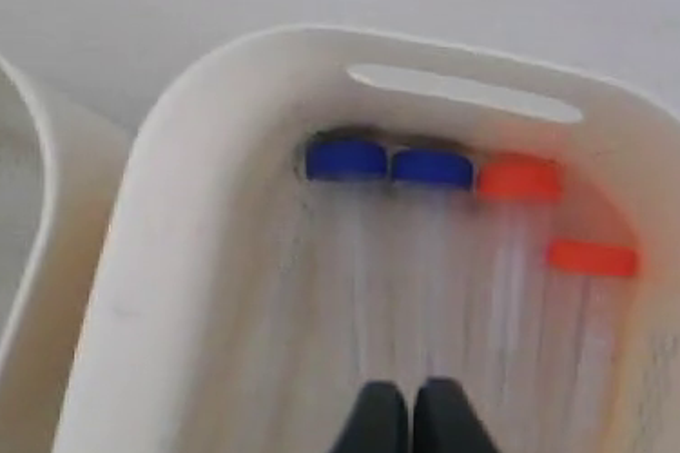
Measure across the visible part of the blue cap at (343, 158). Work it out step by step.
True size ~ 3.4 cm
Opposite edges: (305, 158), (387, 158)
Apparent size = 387 - 305 = 82 px
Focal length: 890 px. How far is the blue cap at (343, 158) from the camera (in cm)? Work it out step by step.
Depth = focal length * true size / apparent size = 890 * 3.4 / 82 = 36.9 cm
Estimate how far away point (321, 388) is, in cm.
38.3
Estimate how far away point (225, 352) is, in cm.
38.6
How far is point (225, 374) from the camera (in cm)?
38.5
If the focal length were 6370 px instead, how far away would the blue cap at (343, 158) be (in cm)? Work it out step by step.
Depth = focal length * true size / apparent size = 6370 * 3.4 / 82 = 264.1 cm
